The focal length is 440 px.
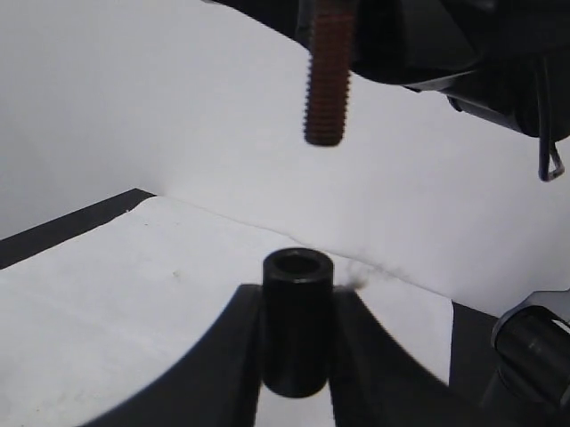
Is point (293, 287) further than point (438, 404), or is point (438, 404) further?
point (293, 287)

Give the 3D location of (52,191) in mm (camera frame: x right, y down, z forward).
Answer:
(-514, -6, 980)

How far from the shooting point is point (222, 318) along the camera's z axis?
0.314 feet

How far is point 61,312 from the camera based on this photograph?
0.548 meters

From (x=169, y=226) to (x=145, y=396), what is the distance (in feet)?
2.520

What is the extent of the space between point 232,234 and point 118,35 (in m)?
0.397

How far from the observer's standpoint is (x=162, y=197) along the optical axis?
0.889 metres

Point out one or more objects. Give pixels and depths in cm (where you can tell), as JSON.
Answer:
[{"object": "copper bolt", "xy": [327, 80]}, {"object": "upright black sleeve", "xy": [298, 330], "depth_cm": 10.4}]

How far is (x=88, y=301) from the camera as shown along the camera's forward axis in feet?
1.899

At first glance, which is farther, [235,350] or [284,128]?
[284,128]

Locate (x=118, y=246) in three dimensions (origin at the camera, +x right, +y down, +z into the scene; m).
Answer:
(-0.271, 0.085, 0.713)

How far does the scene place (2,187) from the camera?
40.68 inches

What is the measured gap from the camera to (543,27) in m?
0.137

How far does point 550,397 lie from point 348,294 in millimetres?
370

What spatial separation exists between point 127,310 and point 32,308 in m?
0.111

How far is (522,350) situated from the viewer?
1.339 ft

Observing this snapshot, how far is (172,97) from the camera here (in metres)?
0.772
